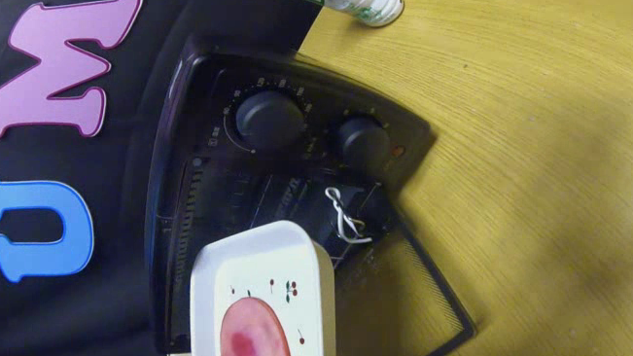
Please compare the spot at pixel (194, 220) and the spot at pixel (371, 302) and say which is nearer to the camera. Answer: That's the spot at pixel (194, 220).
Please compare the black toaster oven located at (242, 178) and the spot at pixel (459, 172) and say which is nearer to the camera. Answer: That's the black toaster oven located at (242, 178).
Please compare the spot at pixel (149, 55) and the spot at pixel (347, 118) and say which is nearer to the camera. Answer: That's the spot at pixel (347, 118).
Can you tell how far the wooden table located at (573, 235) is from the camera? Answer: About 153mm from the camera.
